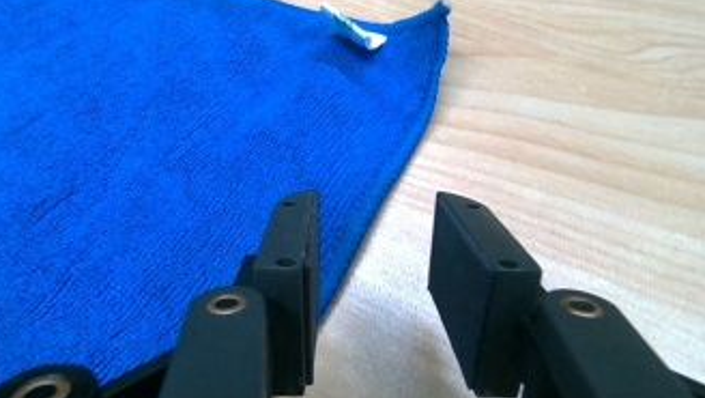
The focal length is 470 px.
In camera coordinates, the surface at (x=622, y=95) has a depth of 7 in.
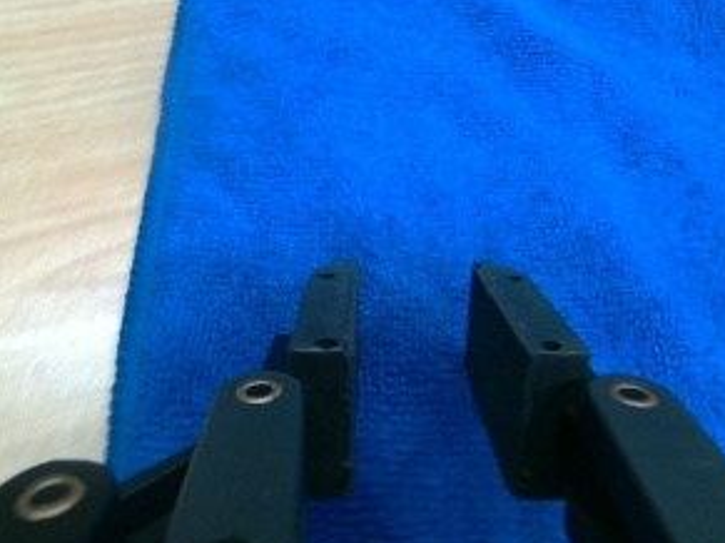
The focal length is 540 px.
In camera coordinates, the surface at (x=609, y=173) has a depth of 7 in.
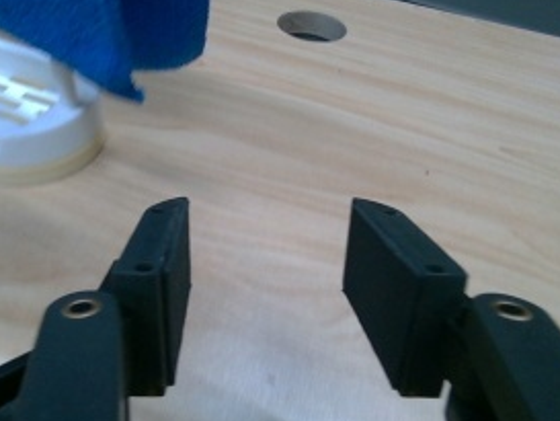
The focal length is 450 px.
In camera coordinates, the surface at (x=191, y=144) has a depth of 9 in.
